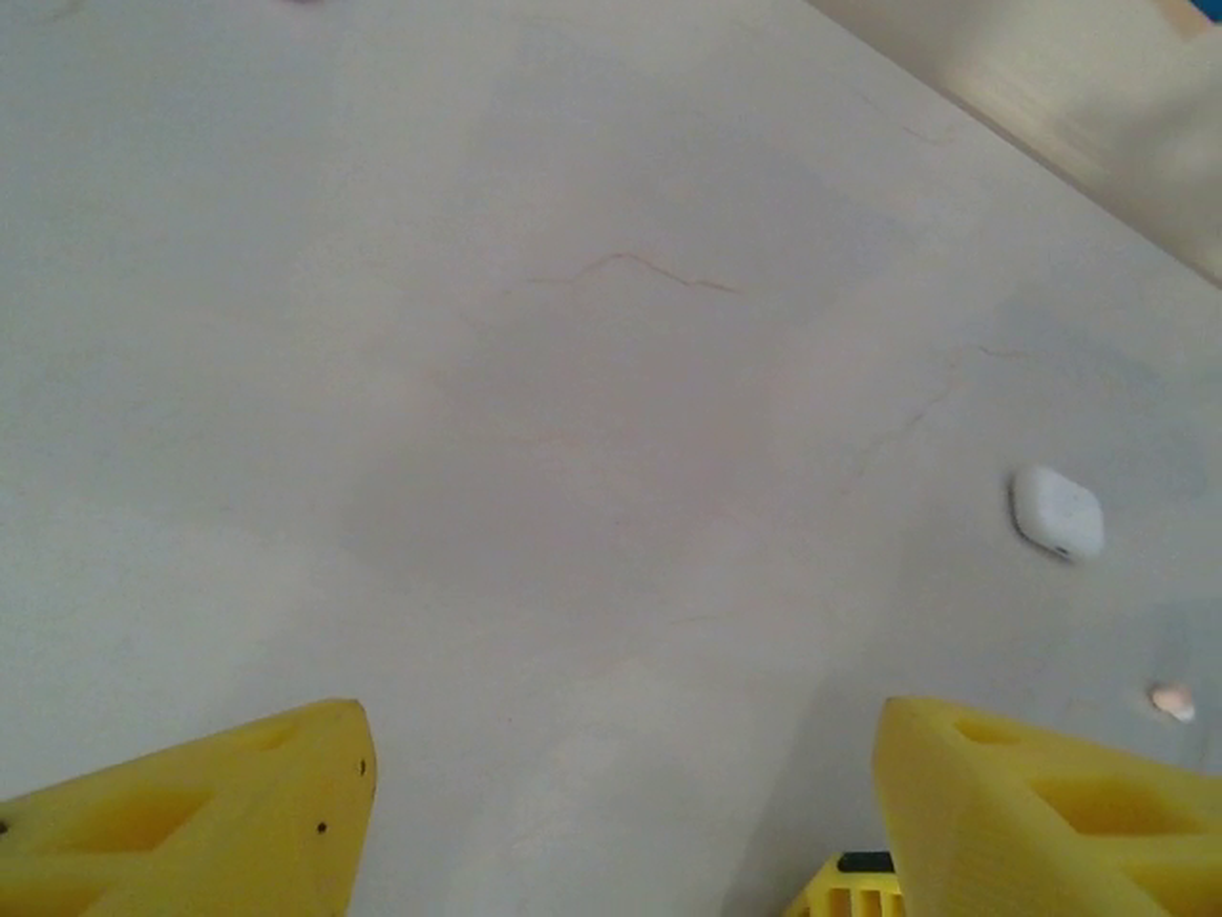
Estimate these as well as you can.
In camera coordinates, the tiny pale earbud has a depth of 16.3 inches.
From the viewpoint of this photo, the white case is 15.9 inches away.
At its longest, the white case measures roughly 2.4 inches.
